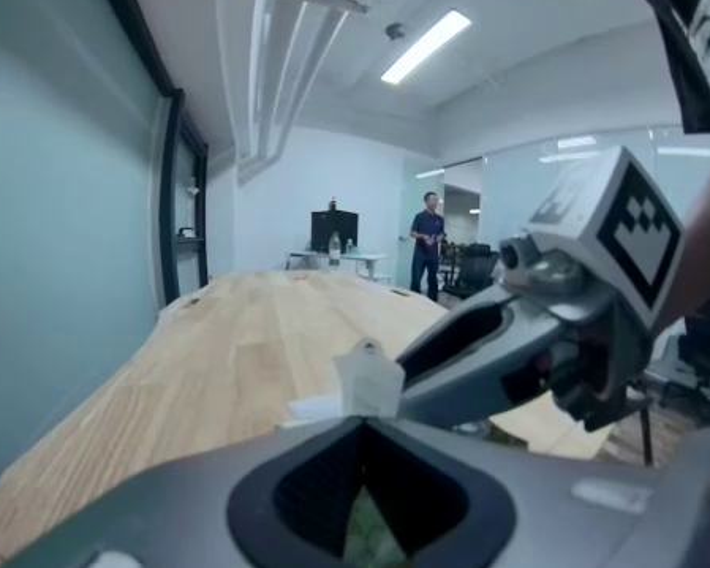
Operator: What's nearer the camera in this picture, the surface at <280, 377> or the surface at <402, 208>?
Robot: The surface at <280, 377>.
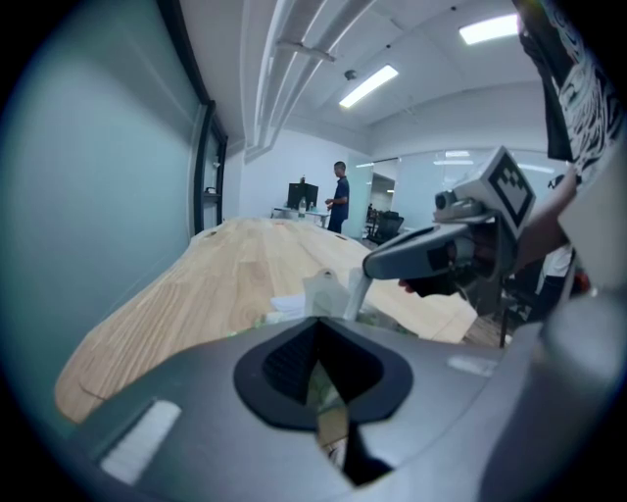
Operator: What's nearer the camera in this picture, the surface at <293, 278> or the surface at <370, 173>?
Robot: The surface at <293, 278>.
